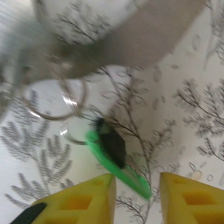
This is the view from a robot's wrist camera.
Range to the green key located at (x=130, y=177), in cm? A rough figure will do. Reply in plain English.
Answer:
Relative to the camera, the green key located at (x=130, y=177) sits at a depth of 10 centimeters.
